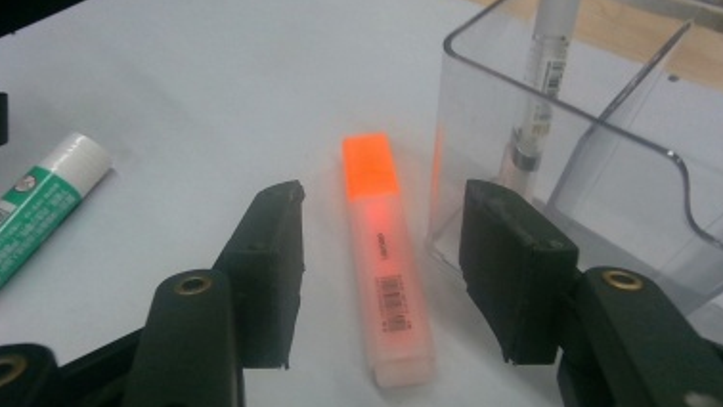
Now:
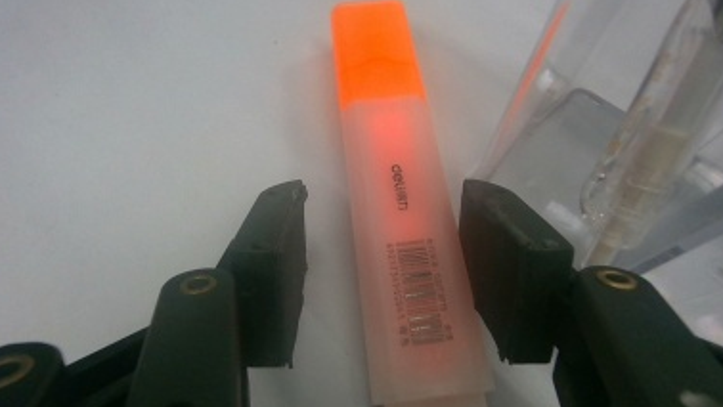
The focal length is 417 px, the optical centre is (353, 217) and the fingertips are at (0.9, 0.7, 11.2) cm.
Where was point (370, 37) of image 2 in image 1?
[366, 157]
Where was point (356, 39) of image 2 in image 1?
[358, 158]
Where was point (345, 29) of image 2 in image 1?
[350, 152]
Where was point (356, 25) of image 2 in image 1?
[358, 150]
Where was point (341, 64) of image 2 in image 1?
[348, 172]
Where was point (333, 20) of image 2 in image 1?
[343, 145]
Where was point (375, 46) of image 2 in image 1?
[369, 163]
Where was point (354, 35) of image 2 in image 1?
[356, 155]
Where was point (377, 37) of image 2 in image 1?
[371, 157]
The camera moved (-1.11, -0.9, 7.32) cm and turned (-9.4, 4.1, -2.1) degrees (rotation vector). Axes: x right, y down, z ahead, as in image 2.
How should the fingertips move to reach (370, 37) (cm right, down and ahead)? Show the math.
Match in image 1: (366, 157)
Lens distortion: small
Corrected for the turn = (366, 157) rotated by (9.4, -4.1, 2.1) degrees = (340, 85)
Parallax in y = 85 − 37 = 48 px
Pixels from centre = 85 − 217 = -132 px
Depth = (focal length × move down − pixels from centre × move ahead) / parallax = (417 × (-0.9) − (-132) × 7.32) / 48 = (-375.3 − (-966.24)) / 48 = 590.94 / 48 = 12.3 cm
Right of the camera = (x − centre x) × depth / focal length = (370 − 353) × 12.3 / 417 = 0.5 cm
Down from the camera = (y − centre y) × depth / focal length = (37 − 217) × 12.3 / 417 = -5.3 cm
Offset = (right, down, depth) − fingertips = (0.5, -5.3, 12.3) − (0.9, 0.7, 11.2) = (-0.4, -6.0, 1.1) cm
If I closed now, would that point be between the fingertips? no
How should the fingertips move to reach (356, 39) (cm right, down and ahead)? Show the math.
Match in image 1: (358, 158)
Lens distortion: small
Corrected for the turn = (358, 158) rotated by (9.4, -4.1, 2.1) degrees = (331, 85)
Parallax in y = 85 − 39 = 46 px
Pixels from centre = 85 − 217 = -132 px
Depth = (focal length × move down − pixels from centre × move ahead) / parallax = (417 × (-0.9) − (-132) × 7.32) / 46 = (-375.3 − (-966.24)) / 46 = 590.94 / 46 = 12.8 cm
Right of the camera = (x − centre x) × depth / focal length = (356 − 353) × 12.8 / 417 = 0.1 cm
Down from the camera = (y − centre y) × depth / focal length = (39 − 217) × 12.8 / 417 = -5.5 cm
Offset = (right, down, depth) − fingertips = (0.1, -5.5, 12.8) − (0.9, 0.7, 11.2) = (-0.8, -6.2, 1.6) cm
If I closed now, would that point be between the fingertips? no
